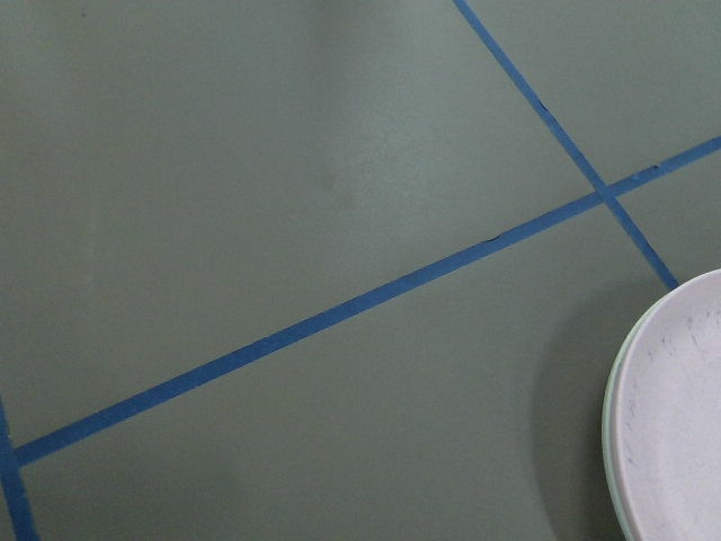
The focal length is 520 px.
How far off is pixel <177, 87> from whoever took this picture? No need to be exact.
Answer: 14 in
distance camera pixel <608, 257>
No need to be exact.
Answer: 14 in
Is pixel <242, 334> nearer the camera than pixel <158, 118>, or is it the reverse?
Answer: pixel <242, 334>
